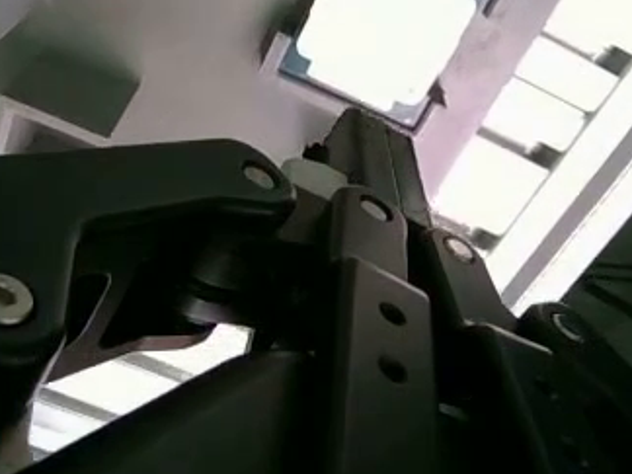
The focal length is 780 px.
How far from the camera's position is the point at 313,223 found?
122 millimetres

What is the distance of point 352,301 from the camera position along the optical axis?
0.10 metres

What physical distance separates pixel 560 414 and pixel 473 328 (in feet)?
0.06

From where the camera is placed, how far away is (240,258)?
112mm

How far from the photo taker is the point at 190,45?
9.67 inches

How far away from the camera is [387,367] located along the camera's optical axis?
89 millimetres

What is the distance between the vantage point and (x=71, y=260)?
85 mm

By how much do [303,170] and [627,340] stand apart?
1369 millimetres

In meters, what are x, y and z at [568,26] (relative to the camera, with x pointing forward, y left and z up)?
(0.244, -0.081, 0.067)

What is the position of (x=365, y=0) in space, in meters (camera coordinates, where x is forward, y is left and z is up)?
(0.220, -0.014, 0.068)

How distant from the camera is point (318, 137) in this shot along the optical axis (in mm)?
264

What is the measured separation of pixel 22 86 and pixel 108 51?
3.4 cm

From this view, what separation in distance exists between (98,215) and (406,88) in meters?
0.16

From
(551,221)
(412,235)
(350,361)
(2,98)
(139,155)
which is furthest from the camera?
(551,221)

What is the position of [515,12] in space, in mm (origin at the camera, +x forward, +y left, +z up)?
(235, -62, 69)

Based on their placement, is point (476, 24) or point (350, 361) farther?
point (476, 24)

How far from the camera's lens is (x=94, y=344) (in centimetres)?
10.4

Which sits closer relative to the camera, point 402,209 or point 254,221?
point 254,221

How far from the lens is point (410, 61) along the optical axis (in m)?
0.23

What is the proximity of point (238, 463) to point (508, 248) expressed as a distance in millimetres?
233

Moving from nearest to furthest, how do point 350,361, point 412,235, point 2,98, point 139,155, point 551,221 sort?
point 350,361, point 139,155, point 412,235, point 2,98, point 551,221

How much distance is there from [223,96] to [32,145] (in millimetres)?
66

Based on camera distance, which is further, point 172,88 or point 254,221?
point 172,88
